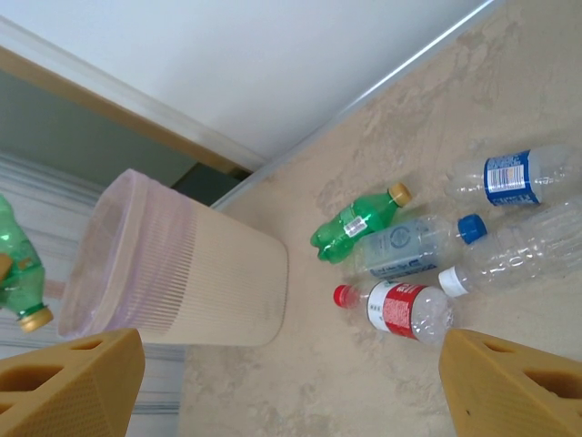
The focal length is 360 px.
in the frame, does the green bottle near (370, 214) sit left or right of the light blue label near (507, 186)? left
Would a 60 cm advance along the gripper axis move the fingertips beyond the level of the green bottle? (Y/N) Y
